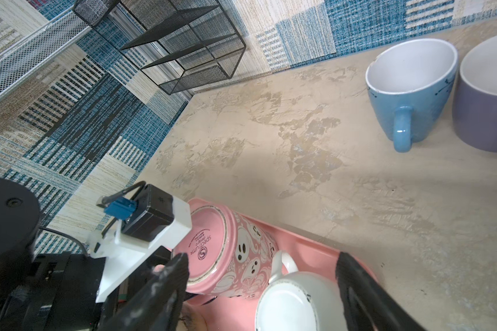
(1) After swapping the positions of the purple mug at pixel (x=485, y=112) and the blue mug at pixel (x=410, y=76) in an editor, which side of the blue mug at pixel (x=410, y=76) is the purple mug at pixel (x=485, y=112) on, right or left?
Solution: Left.
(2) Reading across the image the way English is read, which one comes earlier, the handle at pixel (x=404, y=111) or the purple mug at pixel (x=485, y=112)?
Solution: The handle.
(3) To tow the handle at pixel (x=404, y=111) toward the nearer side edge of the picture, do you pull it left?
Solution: No.
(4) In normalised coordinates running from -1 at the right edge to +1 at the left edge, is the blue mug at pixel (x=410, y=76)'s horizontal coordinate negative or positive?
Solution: Negative.
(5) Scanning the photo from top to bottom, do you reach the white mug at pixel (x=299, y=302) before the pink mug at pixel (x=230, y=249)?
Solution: No.
